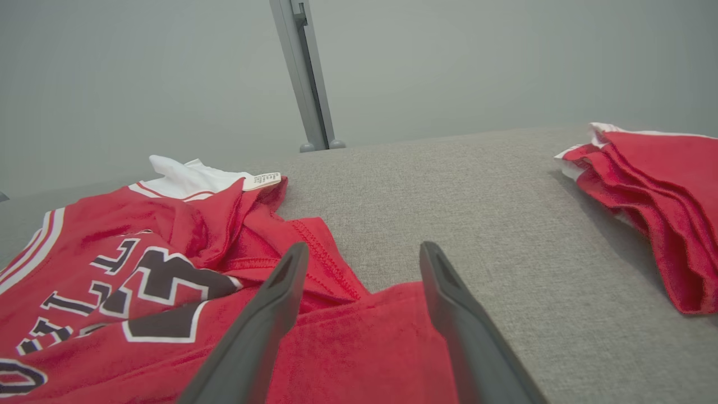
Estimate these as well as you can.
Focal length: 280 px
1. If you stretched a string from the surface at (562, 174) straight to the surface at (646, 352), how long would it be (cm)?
Estimated: 15.8 centimeters.
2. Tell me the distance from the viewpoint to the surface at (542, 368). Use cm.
12.2 centimeters from the camera.
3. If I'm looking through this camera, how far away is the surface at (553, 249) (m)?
Approximately 0.172 meters.
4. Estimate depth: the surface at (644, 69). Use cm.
Approximately 53.1 centimeters.
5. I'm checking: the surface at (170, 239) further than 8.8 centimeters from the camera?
yes
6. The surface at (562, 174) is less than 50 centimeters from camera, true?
yes
